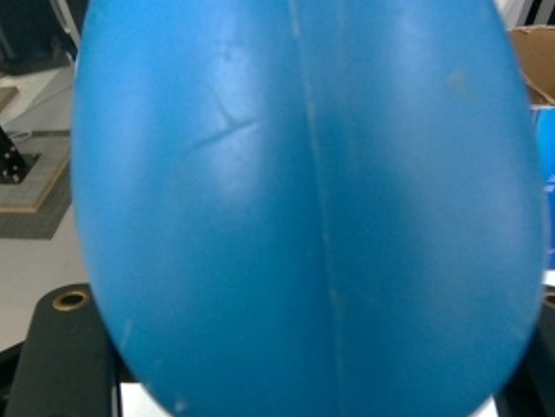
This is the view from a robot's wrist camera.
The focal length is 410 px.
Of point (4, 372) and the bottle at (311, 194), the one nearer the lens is the bottle at (311, 194).
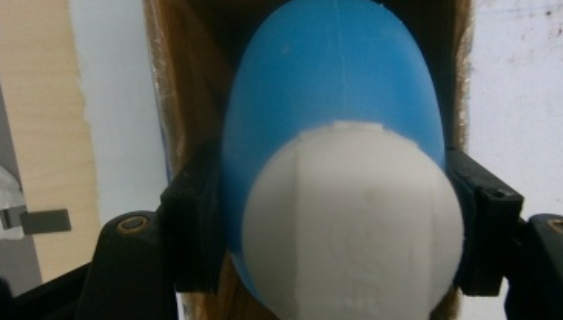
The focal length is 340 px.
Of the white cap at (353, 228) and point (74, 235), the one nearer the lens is the white cap at (353, 228).
